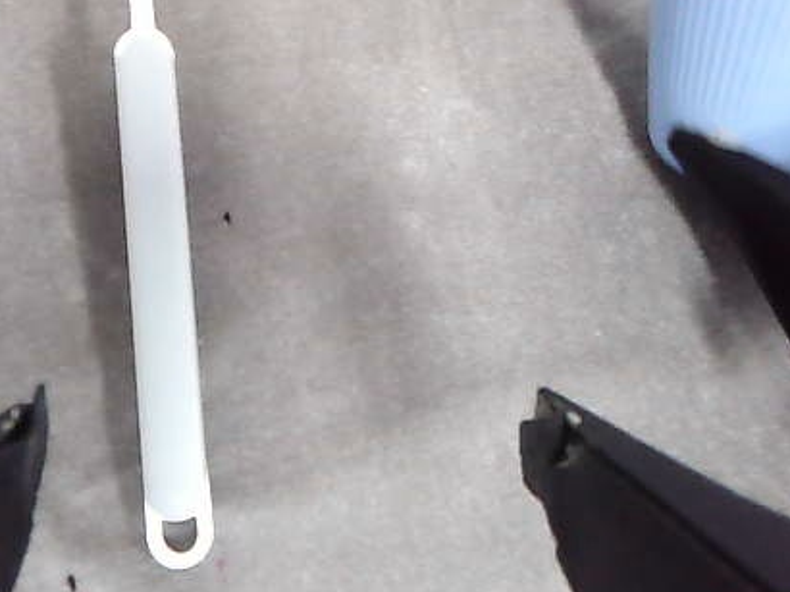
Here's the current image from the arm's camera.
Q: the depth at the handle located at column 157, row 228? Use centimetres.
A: 26.8 centimetres
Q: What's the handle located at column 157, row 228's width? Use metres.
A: 0.018 metres
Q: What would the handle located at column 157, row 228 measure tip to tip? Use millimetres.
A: 168 millimetres
